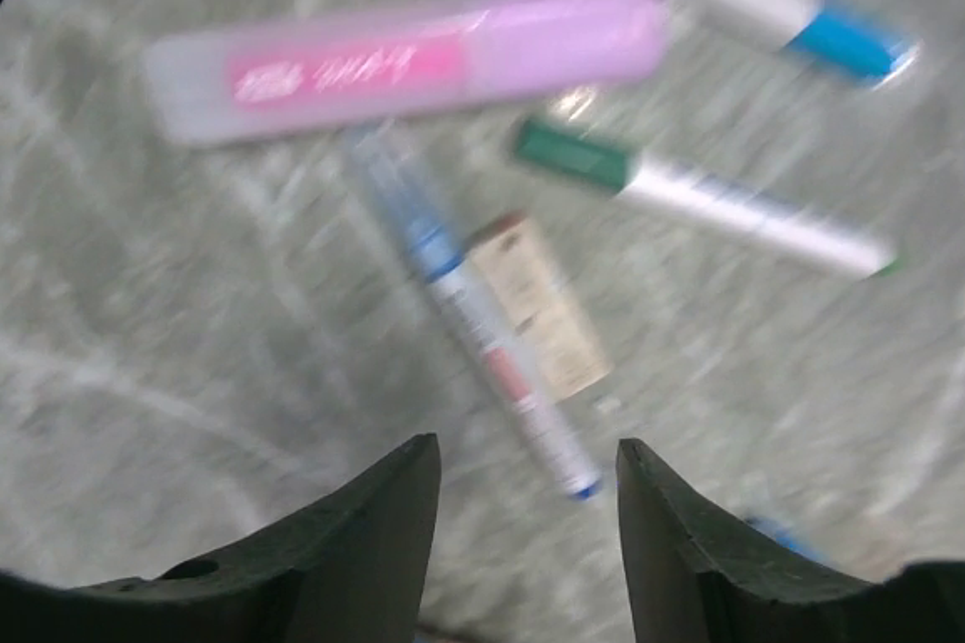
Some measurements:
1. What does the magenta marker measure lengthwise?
Roughly 117 millimetres at its longest.
